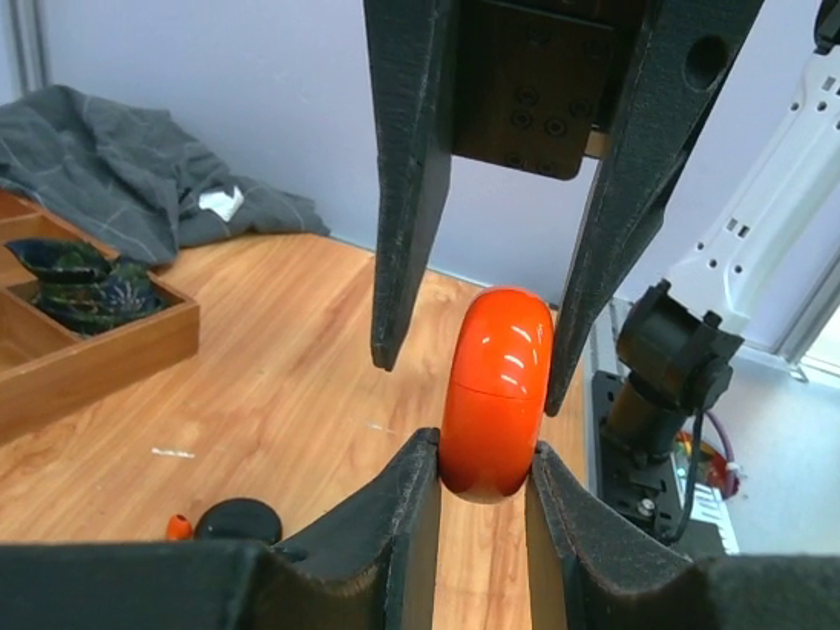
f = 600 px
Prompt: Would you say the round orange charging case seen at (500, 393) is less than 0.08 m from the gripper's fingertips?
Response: yes

